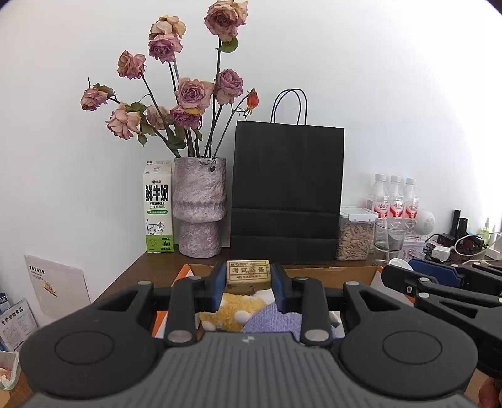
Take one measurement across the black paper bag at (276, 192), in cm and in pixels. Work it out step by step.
Physical span ≈ 25.0 cm
Edges: (232, 190), (340, 196)
Span in pixels = √((340 − 232)² + (196 − 190)²) = 108 px
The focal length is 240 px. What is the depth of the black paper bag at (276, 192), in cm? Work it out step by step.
Distance = focal length × physical span ÷ span in pixels = 240 × 25.0 ÷ 108 = 55.6 cm
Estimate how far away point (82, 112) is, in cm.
58.8
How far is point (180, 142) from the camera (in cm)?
50.2
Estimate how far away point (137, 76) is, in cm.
41.3
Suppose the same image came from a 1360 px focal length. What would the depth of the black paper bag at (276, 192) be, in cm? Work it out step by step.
Distance = focal length × physical span ÷ span in pixels = 1360 × 25.0 ÷ 108 = 314.8 cm
